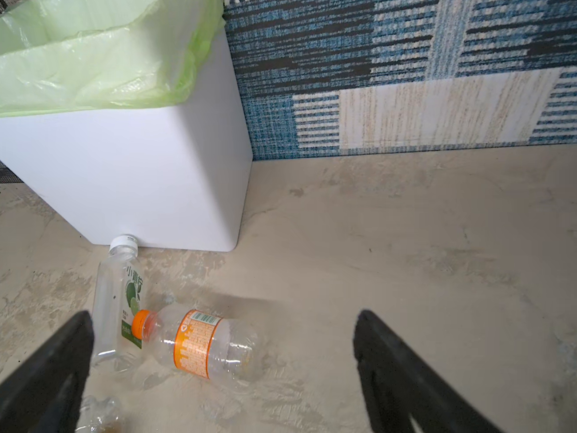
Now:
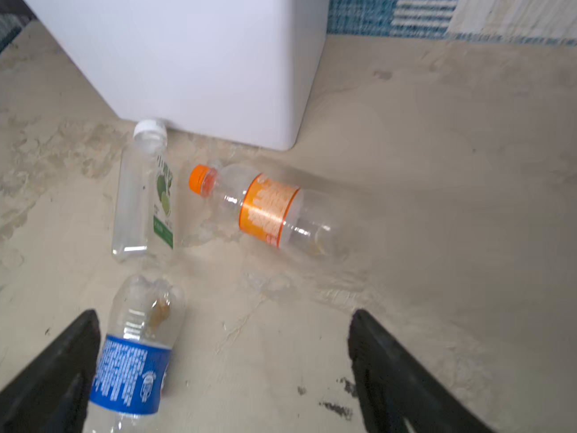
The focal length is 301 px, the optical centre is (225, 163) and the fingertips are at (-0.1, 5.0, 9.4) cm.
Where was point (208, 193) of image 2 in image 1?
[148, 337]
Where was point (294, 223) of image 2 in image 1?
[221, 355]
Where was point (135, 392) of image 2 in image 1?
out of view
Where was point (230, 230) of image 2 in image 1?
[175, 368]
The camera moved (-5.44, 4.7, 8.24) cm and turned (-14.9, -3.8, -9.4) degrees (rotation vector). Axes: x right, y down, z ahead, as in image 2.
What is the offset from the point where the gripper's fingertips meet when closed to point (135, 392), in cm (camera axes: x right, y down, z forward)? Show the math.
Same point in image 1: out of view, so can't triangulate
Estimated depth ≈ 20.5 cm
Right of the camera ≈ -6.1 cm
Down from the camera ≈ 14.7 cm
Offset = (right, down, depth) - fingertips = (-6.1, 14.7, 20.5) - (-0.1, 5.0, 9.4) = (-6.0, 9.7, 11.1) cm
Between the fingers? no
